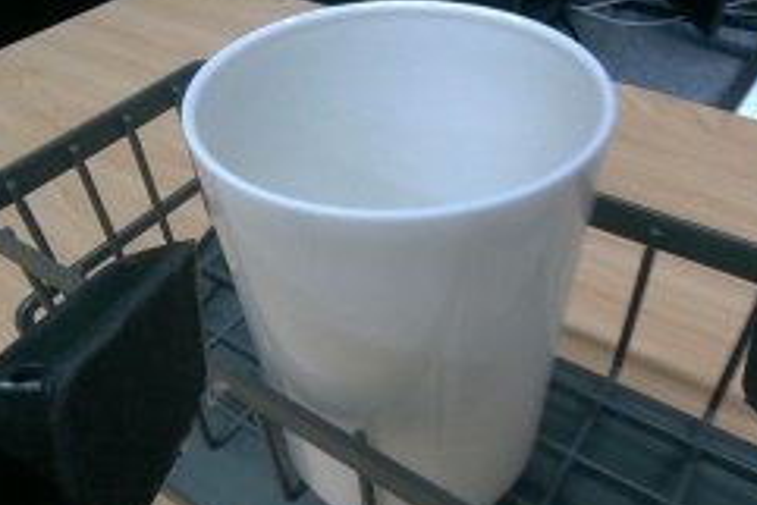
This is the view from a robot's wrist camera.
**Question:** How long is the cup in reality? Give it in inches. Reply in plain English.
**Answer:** Estimated 3.4 inches.

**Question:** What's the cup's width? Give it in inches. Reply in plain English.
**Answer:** 2.5 inches, roughly.

